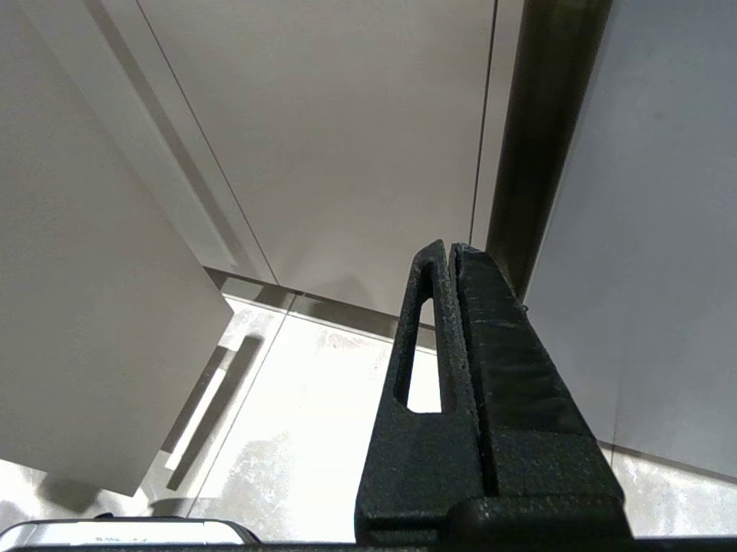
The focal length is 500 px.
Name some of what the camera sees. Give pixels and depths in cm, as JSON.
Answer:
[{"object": "cabinet doors", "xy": [351, 138], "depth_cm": 50.3}, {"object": "floor", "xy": [304, 428], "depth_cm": 84.5}]

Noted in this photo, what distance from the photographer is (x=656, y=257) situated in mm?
377

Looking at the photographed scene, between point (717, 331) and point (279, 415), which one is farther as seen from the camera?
point (279, 415)

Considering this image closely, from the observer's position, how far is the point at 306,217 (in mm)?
662

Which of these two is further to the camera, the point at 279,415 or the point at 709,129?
the point at 279,415

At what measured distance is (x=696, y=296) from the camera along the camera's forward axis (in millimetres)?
399

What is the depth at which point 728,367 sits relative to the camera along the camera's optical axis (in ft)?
1.562

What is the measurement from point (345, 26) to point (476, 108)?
0.413ft

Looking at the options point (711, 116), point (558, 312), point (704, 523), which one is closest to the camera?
point (711, 116)

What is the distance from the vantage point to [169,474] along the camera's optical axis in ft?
2.784

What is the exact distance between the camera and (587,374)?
586 millimetres

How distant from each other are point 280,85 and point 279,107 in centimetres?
3.0

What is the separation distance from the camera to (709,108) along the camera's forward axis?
0.258 m

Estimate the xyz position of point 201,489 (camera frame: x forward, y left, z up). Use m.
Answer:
(0.830, 0.271, -0.349)

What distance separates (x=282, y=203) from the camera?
0.652m

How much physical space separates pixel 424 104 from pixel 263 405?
0.622 metres

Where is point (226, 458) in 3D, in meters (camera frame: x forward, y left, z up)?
(0.844, 0.234, -0.305)

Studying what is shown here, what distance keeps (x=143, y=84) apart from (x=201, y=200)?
0.648 ft
